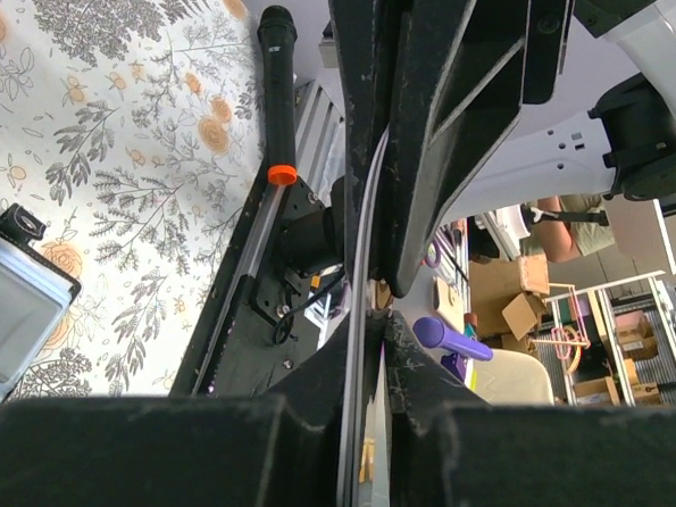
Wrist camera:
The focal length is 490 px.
Depth ordering question: pixel (85, 1) in front of pixel (564, 393) relative to the camera?
Options: No | Yes
Yes
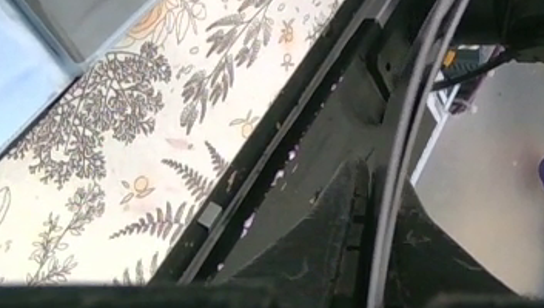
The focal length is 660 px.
Depth ordering question: pixel (268, 165) in front of pixel (96, 211) relative to the camera?
Options: Yes | No
No
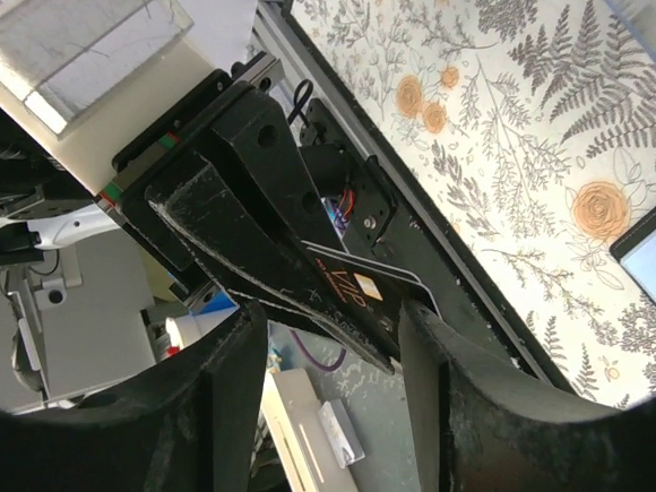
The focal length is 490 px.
Depth ordering question: pixel (595, 118) in front of pixel (370, 104) relative to the camera?
Options: No | Yes
Yes
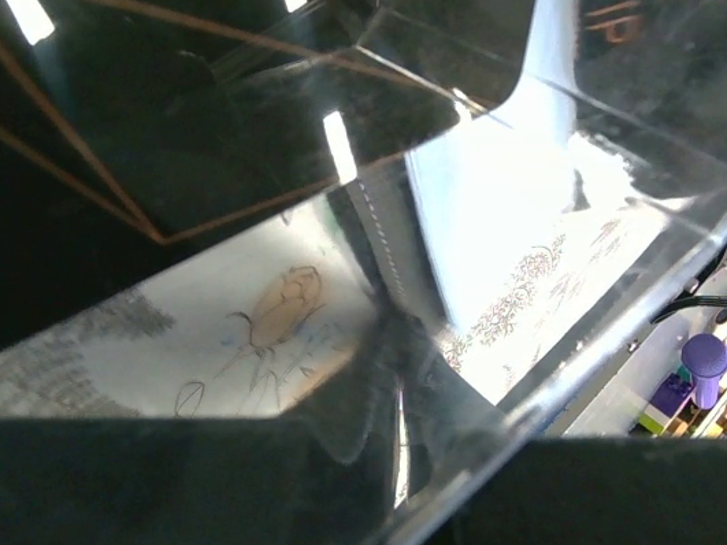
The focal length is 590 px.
Depth ordering question: pixel (114, 147) in front of pixel (579, 412) relative to the camera?
Options: No | Yes
Yes
